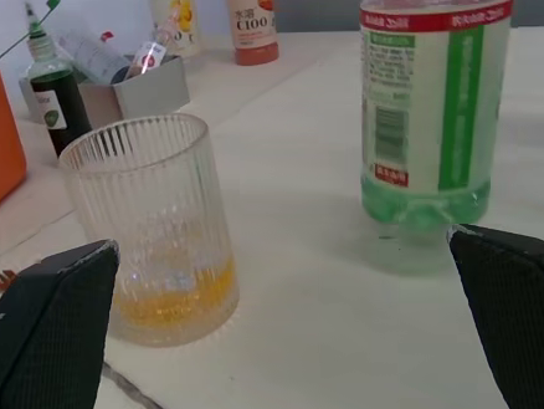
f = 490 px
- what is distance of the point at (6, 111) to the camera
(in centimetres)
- 39.7 cm
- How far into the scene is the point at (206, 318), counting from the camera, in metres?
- 0.235 m
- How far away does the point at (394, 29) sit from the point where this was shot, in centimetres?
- 21.0 cm
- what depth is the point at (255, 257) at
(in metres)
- 0.288 m
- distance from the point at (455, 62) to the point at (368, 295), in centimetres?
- 11.4 cm
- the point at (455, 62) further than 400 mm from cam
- no
